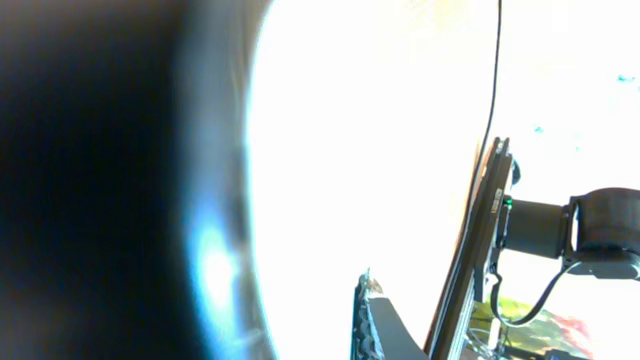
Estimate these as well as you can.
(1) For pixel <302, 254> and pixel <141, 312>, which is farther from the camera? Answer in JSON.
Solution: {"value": "pixel <302, 254>"}
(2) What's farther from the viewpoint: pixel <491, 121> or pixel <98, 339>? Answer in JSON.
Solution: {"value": "pixel <491, 121>"}
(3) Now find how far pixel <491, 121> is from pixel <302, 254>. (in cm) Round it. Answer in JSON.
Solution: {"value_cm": 35}
